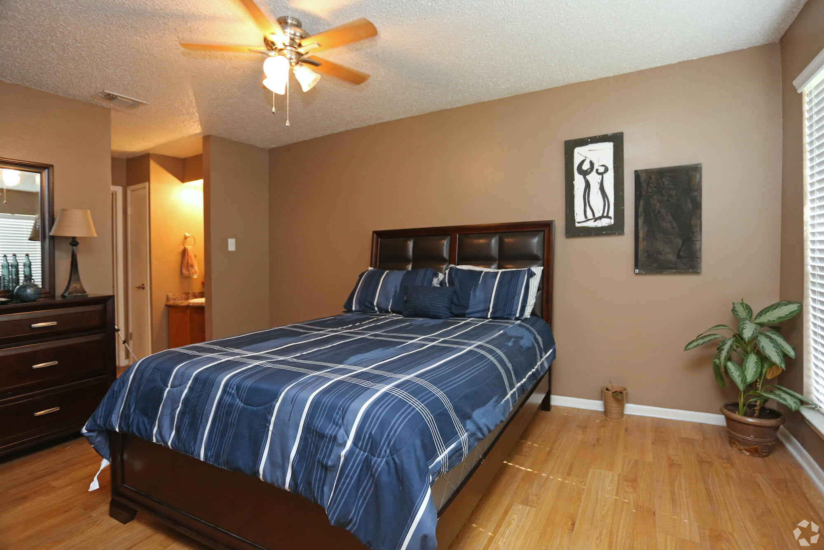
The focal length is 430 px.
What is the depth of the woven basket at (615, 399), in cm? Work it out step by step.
Edge pixels: (614, 385), (614, 418)
Physical size ~ 23.6 cm
Apparent size = 418 - 385 = 33 px
Distance = focal length * physical size / apparent size = 430 * 23.6 / 33 = 307.5 cm
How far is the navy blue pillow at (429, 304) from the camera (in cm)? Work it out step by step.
Edge pixels: (404, 300), (451, 303)
Physical size ~ 34.8 cm
Apparent size = sqrt((451 - 404)**2 + (303 - 300)**2) = 47 px
Distance = focal length * physical size / apparent size = 430 * 34.8 / 47 = 318.4 cm
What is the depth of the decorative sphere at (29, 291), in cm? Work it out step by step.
Edge pixels: (13, 291), (41, 291)
Physical size ~ 17.9 cm
Apparent size = 41 - 13 = 28 px
Distance = focal length * physical size / apparent size = 430 * 17.9 / 28 = 274.9 cm
